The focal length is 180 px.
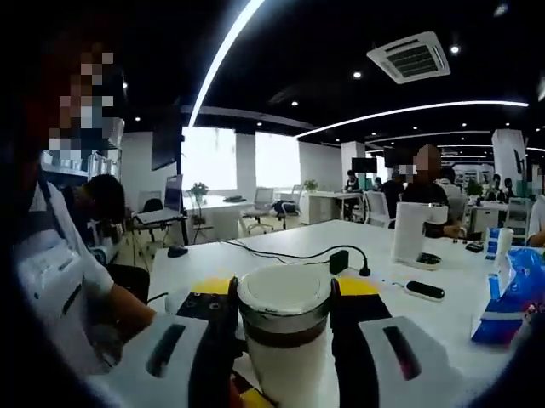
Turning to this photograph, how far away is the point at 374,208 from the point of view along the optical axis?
2.340 meters

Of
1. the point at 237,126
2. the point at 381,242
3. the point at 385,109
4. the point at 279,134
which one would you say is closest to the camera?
the point at 381,242

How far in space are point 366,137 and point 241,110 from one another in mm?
4168

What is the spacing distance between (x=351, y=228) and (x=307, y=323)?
1087mm

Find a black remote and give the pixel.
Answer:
[424,291]

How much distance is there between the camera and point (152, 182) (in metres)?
3.559

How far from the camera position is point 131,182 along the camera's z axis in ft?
10.554

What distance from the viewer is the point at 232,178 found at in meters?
4.999

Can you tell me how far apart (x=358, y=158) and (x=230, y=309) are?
442.0 centimetres

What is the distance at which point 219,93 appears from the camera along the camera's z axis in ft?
10.656

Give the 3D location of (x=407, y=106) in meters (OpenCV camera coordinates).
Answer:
(2.831, -2.058, 2.918)

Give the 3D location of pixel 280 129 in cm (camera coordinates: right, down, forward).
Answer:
(-3.8, -224.6, 561.4)

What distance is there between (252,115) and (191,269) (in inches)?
174.84

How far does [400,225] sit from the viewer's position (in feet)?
1.752

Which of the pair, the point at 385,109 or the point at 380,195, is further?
the point at 385,109

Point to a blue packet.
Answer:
(511,293)

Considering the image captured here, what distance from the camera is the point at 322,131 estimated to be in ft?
18.012

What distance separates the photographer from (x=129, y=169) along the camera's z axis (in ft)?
10.439

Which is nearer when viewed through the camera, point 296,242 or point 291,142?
point 296,242

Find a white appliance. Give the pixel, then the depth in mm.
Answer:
(413,234), 492 mm
